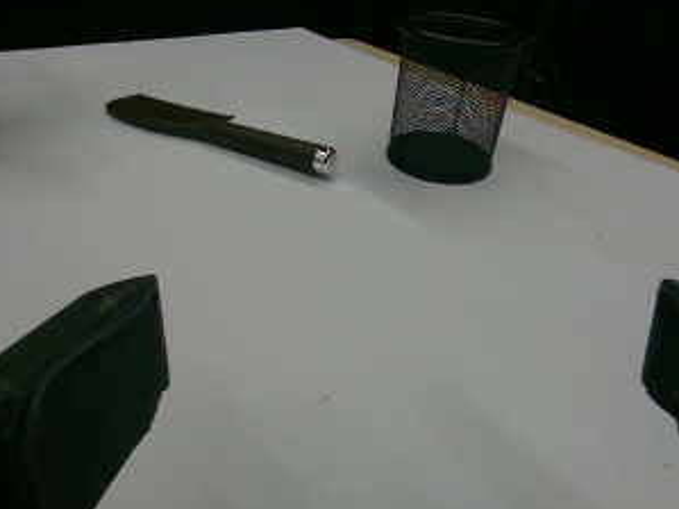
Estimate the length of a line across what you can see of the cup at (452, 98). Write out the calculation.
Real span ≈ 7.8 cm
Endpoints: (396, 87), (505, 109)
Span in the image = √((505 - 396)² + (109 - 87)²) = 111 px
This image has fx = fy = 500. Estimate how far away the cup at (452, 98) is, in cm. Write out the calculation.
Distance = focal length · real span / span in the image = 500 · 7.8 / 111 = 35.1 cm
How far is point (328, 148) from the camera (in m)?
0.337
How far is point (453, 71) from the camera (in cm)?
31.8
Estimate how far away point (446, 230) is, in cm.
30.8
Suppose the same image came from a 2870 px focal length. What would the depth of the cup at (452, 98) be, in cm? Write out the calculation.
Distance = focal length · real span / span in the image = 2870 · 7.8 / 111 = 201.7 cm
